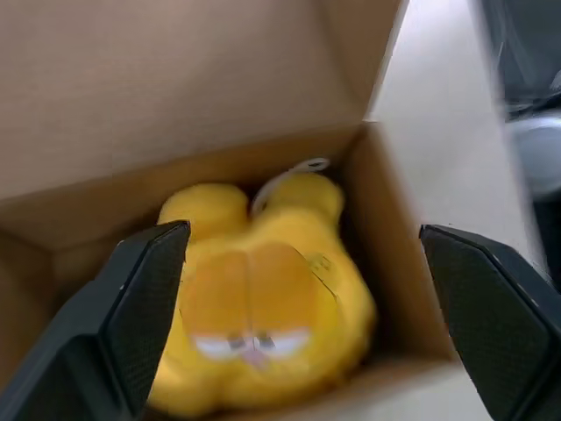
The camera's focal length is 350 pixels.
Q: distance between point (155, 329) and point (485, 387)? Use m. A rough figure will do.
Point (485, 387) lies at a distance from point (155, 329) of about 0.07 metres.
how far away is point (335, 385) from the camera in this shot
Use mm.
The camera sees point (335, 385) at a depth of 134 millimetres.
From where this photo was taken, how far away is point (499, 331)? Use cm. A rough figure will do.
The distance between the lens and point (499, 331) is 7 centimetres.
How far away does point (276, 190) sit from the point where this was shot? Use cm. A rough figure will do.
Point (276, 190) lies at roughly 16 centimetres from the camera.
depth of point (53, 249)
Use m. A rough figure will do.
From the lens, point (53, 249) is about 0.17 metres away.
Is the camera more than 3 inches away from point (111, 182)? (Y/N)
Y
